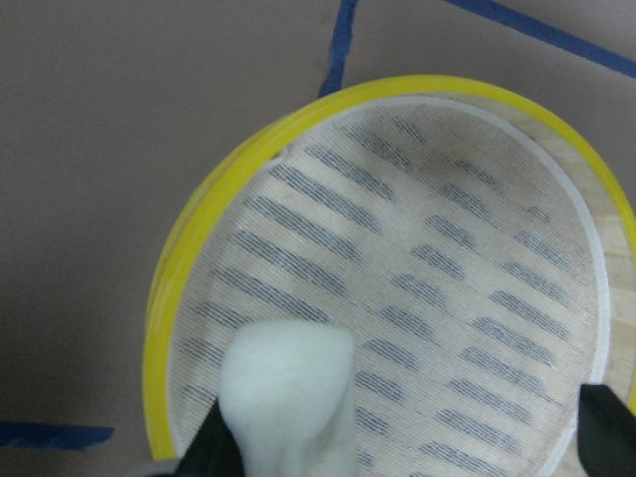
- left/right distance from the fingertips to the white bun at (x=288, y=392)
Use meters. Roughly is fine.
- left by 0.03 meters
